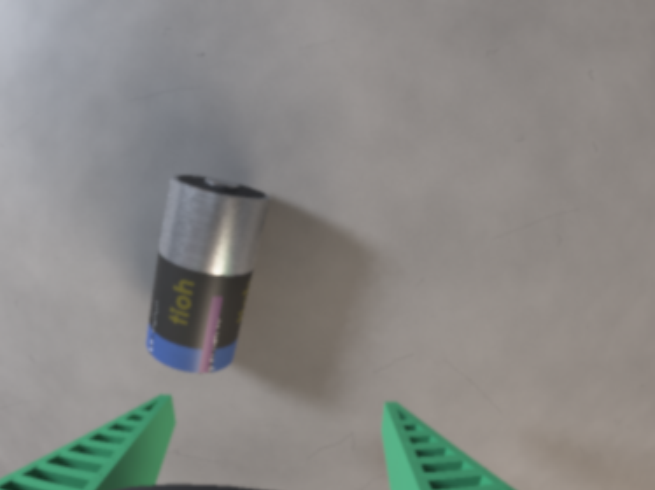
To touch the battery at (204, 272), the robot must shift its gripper 2.2 cm left, 4.1 cm up and 1.5 cm forward.
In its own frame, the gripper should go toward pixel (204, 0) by 2.9 cm left and 13.5 cm up.
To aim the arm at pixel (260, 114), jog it 0.8 cm left and 8.9 cm up.
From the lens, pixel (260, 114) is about 14.5 cm away.
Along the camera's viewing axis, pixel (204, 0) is 13.5 cm out.
